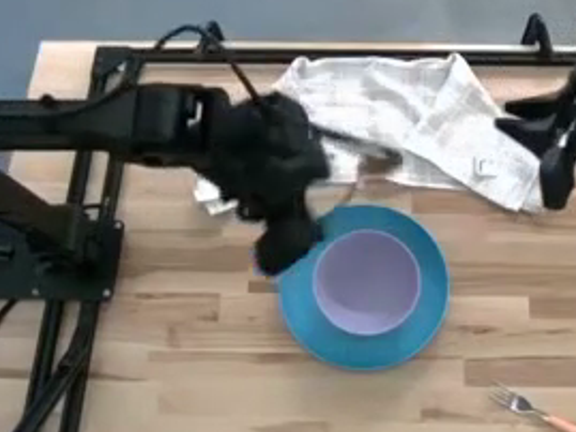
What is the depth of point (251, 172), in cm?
70.4
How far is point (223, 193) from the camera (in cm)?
71.7
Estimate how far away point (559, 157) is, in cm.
59.7
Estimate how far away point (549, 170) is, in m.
0.591
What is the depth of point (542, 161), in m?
0.597
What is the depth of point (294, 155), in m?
0.723
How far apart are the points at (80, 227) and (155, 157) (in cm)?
35.8
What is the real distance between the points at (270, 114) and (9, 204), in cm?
37.4
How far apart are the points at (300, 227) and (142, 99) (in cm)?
19.8
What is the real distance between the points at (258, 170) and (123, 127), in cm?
14.2
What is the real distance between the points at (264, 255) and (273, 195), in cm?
6.9
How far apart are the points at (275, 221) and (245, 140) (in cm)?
11.5
